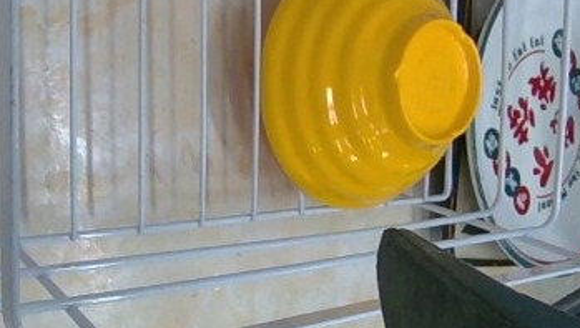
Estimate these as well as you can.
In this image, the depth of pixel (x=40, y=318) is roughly 29 cm.
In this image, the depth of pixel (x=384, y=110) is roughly 32 cm.
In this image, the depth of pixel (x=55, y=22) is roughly 29 cm.
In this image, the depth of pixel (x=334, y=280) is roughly 40 cm.
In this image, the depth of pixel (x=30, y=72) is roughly 28 cm.
